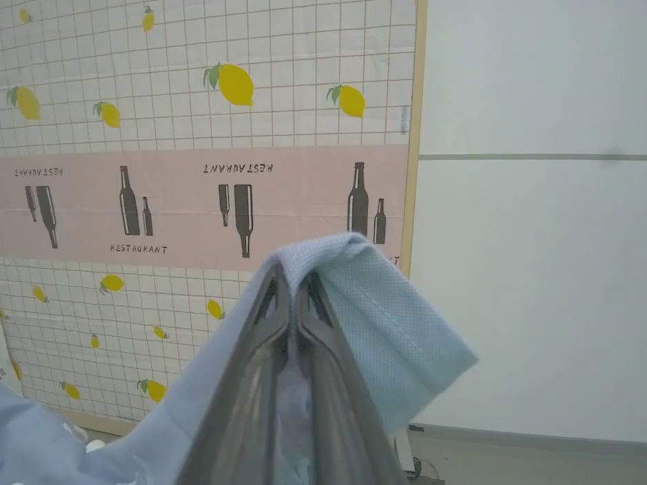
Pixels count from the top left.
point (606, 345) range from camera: 97.9 centimeters
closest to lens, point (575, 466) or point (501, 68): point (501, 68)
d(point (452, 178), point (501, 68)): 27.5 centimeters
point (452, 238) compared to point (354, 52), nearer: point (354, 52)
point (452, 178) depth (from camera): 92.0 centimeters
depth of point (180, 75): 75.2 centimeters
